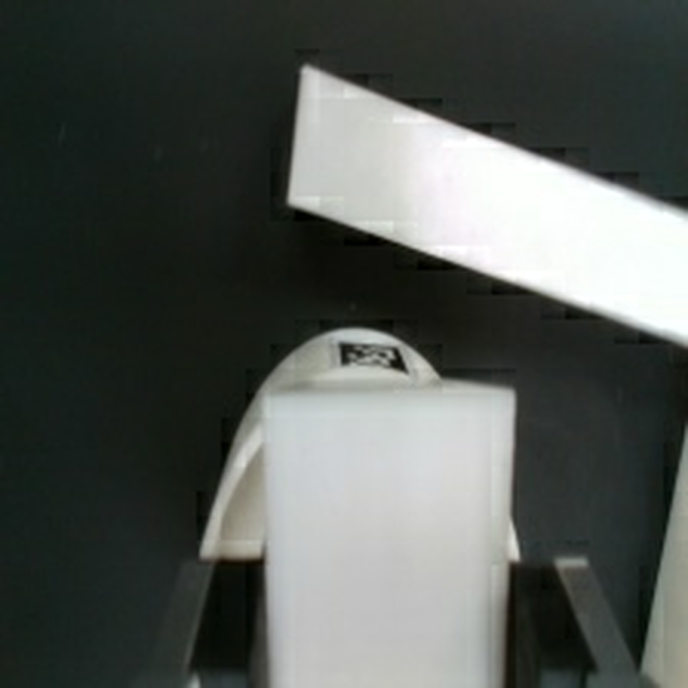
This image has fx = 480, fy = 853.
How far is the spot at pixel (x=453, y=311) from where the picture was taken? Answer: Approximately 170 mm.
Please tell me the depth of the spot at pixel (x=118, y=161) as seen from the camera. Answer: Approximately 155 mm.
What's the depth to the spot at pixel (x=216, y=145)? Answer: Approximately 157 mm.
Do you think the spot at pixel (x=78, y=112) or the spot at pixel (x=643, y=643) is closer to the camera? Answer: The spot at pixel (x=78, y=112).
